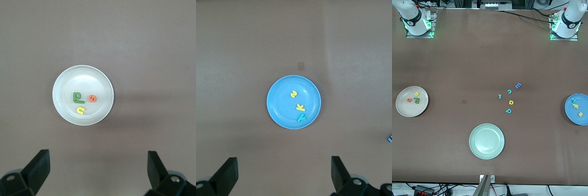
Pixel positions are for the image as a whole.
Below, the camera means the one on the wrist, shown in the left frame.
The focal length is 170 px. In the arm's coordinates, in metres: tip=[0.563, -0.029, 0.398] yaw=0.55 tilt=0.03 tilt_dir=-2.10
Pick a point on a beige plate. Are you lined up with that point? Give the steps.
Beige plate: at (83, 94)
Spot straight below the gripper: (109, 96)
Error right in the picture ≈ -0.087 m
Error up in the picture ≈ 0.006 m
Picture right, in the arm's axes = (cos(yaw), sin(yaw)) = (cos(0.55), sin(0.55)) = (0.853, 0.523)
Picture up, in the arm's axes = (-sin(yaw), cos(yaw)) = (-0.523, 0.853)
Move = error right * picture right + error up * picture up = -0.087 * (0.853, 0.523) + 0.006 * (-0.523, 0.853) = (-0.077, -0.040) m
Goal = tip + move = (0.563, -0.029) + (-0.077, -0.040) = (0.486, -0.069) m
Distance to move = sqrt((-0.077)^2 + (-0.040)^2) = 0.087 m
Lined up (within 0.02 m)? 0.087 >= 0.02, so no
